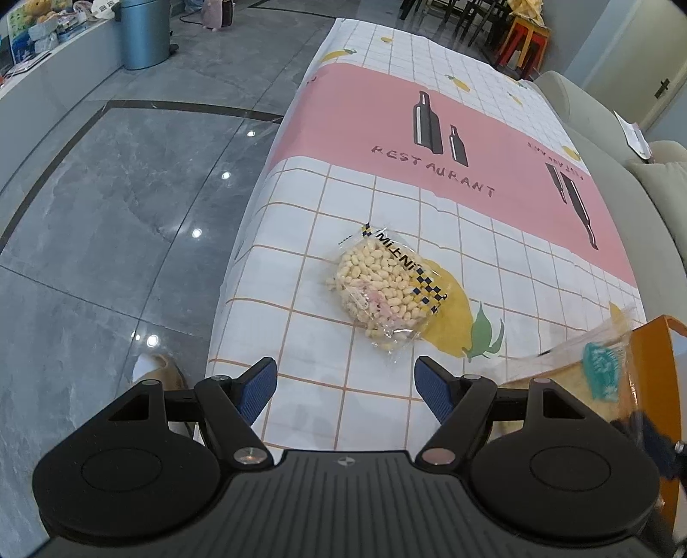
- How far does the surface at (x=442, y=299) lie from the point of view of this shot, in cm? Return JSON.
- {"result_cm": 24.2}
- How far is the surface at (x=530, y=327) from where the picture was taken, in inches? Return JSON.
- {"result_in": 11.1}
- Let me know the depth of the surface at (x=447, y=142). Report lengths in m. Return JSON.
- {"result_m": 0.394}
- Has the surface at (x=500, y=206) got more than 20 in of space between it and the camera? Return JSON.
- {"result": false}
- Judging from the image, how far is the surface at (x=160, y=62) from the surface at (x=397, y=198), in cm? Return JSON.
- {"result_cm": 152.2}
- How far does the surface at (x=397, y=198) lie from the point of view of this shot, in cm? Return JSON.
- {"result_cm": 31.3}
